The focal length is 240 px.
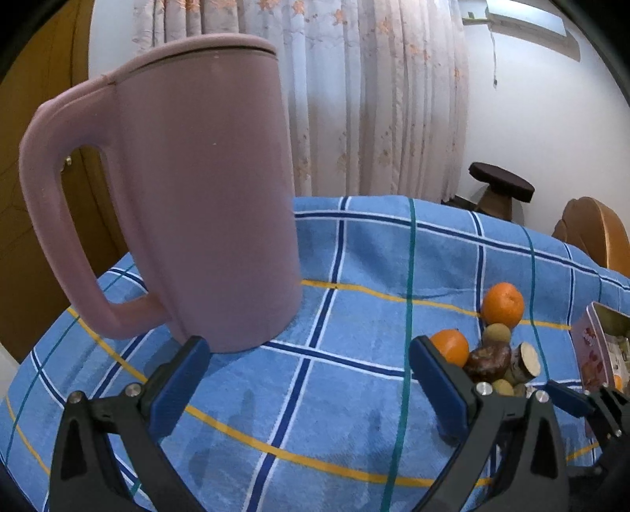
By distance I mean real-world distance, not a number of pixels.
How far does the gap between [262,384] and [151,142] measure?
16.7cm

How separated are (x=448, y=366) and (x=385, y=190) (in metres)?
1.27

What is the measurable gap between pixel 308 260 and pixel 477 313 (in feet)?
0.62

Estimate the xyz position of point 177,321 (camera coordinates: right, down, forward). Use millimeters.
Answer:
(-97, 39, 157)

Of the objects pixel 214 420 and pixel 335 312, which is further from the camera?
pixel 335 312

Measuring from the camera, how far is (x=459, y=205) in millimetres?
1970

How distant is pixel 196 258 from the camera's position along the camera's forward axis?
5.03 inches

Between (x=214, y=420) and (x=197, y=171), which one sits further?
(x=214, y=420)

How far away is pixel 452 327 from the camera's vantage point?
0.603 ft

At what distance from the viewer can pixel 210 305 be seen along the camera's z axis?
0.15m

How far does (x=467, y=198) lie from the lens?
6.621 feet

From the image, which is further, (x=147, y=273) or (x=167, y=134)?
(x=147, y=273)

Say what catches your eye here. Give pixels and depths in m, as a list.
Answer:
- dark stool (500, 181): 1.264 m
- tall pink jug (189, 197): 0.108 m

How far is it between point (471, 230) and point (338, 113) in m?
0.90

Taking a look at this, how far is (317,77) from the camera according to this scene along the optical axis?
74.9 centimetres

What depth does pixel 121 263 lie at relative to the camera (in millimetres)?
237

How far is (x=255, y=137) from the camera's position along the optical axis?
11.3 cm

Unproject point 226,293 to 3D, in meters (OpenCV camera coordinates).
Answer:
(-0.053, 0.016, 0.148)
